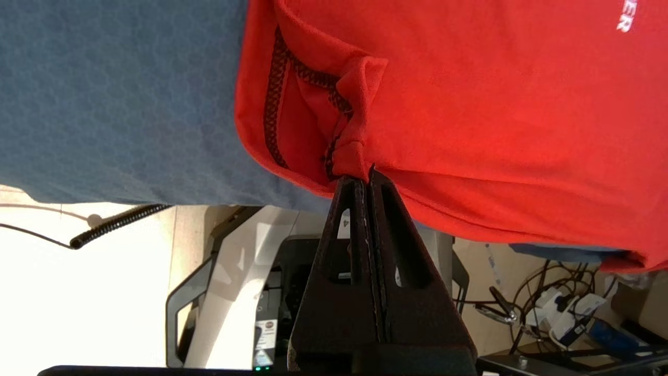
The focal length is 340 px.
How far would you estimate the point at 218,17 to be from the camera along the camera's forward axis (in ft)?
0.46

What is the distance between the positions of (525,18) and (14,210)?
0.81 metres

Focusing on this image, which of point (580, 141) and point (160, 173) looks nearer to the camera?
point (160, 173)

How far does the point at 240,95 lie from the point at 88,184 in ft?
0.34

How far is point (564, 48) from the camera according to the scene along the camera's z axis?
0.631 ft

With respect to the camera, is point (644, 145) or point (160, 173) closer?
point (160, 173)

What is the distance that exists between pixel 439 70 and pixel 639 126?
0.17 meters

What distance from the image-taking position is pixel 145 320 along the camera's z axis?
74.1 centimetres

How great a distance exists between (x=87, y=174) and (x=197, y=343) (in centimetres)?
46.6

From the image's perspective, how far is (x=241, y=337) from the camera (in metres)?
0.56

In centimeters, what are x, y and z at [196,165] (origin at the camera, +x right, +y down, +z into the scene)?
(-7.2, -1.4, 17.5)

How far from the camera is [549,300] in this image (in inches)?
44.18

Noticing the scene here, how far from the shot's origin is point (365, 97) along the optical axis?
131mm

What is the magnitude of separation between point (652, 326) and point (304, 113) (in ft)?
5.20

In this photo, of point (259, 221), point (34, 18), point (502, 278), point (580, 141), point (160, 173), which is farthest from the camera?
point (502, 278)

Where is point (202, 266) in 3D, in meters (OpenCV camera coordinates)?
(-0.208, 0.116, 0.531)

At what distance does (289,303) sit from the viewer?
628 mm

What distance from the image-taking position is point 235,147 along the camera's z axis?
0.17 meters

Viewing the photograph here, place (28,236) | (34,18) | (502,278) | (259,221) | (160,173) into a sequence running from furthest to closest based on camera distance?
(502,278) → (28,236) → (259,221) → (160,173) → (34,18)

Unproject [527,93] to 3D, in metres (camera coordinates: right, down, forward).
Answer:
(0.110, -0.057, 0.193)

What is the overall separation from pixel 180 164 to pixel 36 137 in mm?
60

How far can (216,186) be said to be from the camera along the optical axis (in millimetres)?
197

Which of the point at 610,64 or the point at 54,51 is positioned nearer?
the point at 54,51
